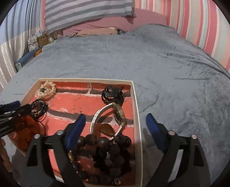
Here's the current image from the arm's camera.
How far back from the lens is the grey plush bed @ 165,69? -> 35.0 centimeters
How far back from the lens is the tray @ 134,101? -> 18.9 centimeters
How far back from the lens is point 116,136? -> 13.4 centimeters
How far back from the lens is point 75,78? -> 23.7 centimeters
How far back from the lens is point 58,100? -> 21.4 centimeters
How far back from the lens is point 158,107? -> 20.9 centimeters
